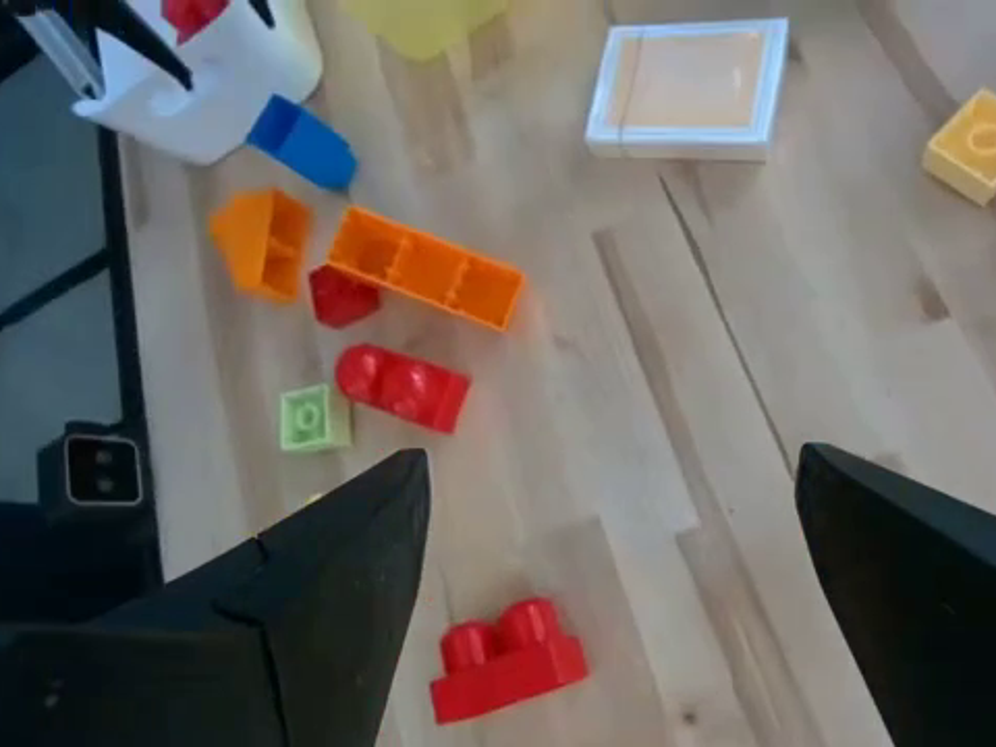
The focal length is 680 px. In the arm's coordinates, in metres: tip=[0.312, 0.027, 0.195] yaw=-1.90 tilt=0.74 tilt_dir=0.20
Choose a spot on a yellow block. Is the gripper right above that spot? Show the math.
Yellow block: pixel (984, 144)
Where the gripper would land: (784, 526)
Error right in the image ≈ 0.092 m
Error up in the image ≈ 0.150 m
Image right, in the arm's axes = (cos(yaw), sin(yaw)) = (cos(-1.90), sin(-1.90)) = (-0.323, -0.946)
Image up, in the arm's axes = (-sin(yaw), cos(yaw)) = (0.946, -0.323)
Move = error right * image right + error up * image up = 0.092 * (-0.323, -0.946) + 0.150 * (0.946, -0.323) = (0.112, -0.135) m
Target = tip + move = (0.312, 0.027) + (0.112, -0.135) = (0.424, -0.108) m
Length of the move = sqrt(0.112^2 + (-0.135)^2) = 0.175 m
Lined up (within 0.02 m)? 0.175 >= 0.02, so no
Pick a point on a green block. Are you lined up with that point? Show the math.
Green block: pixel (314, 422)
Where the gripper would land: (784, 526)
Error right in the image ≈ -0.233 m
Error up in the image ≈ 0.055 m
Image right, in the arm's axes = (cos(yaw), sin(yaw)) = (cos(-1.90), sin(-1.90)) = (-0.323, -0.946)
Image up, in the arm's axes = (-sin(yaw), cos(yaw)) = (0.946, -0.323)
Move = error right * image right + error up * image up = -0.233 * (-0.323, -0.946) + 0.055 * (0.946, -0.323) = (0.127, 0.203) m
Target = tip + move = (0.312, 0.027) + (0.127, 0.203) = (0.439, 0.230) m
Length of the move = sqrt(0.127^2 + 0.203^2) = 0.239 m
Lined up (within 0.02 m)? 0.239 >= 0.02, so no
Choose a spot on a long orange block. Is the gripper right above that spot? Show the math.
Long orange block: pixel (428, 268)
Where the gripper would land: (784, 526)
Error right in the image ≈ -0.160 m
Error up in the image ≈ 0.129 m
Image right, in the arm's axes = (cos(yaw), sin(yaw)) = (cos(-1.90), sin(-1.90)) = (-0.323, -0.946)
Image up, in the arm's axes = (-sin(yaw), cos(yaw)) = (0.946, -0.323)
Move = error right * image right + error up * image up = -0.160 * (-0.323, -0.946) + 0.129 * (0.946, -0.323) = (0.174, 0.110) m
Target = tip + move = (0.312, 0.027) + (0.174, 0.110) = (0.486, 0.137) m
Length of the move = sqrt(0.174^2 + 0.110^2) = 0.206 m
Lined up (within 0.02 m)? 0.206 >= 0.02, so no
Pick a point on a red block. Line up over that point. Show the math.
Red block: pixel (401, 382)
Where the gripper would land: (784, 526)
Error right in the image ≈ -0.169 m
Error up in the image ≈ 0.069 m
Image right, in the arm's axes = (cos(yaw), sin(yaw)) = (cos(-1.90), sin(-1.90)) = (-0.323, -0.946)
Image up, in the arm's axes = (-sin(yaw), cos(yaw)) = (0.946, -0.323)
Move = error right * image right + error up * image up = -0.169 * (-0.323, -0.946) + 0.069 * (0.946, -0.323) = (0.120, 0.138) m
Target = tip + move = (0.312, 0.027) + (0.120, 0.138) = (0.432, 0.165) m
Length of the move = sqrt(0.120^2 + 0.138^2) = 0.183 m
Lined up before moving (within 0.02 m)? 0.183 >= 0.02, so no
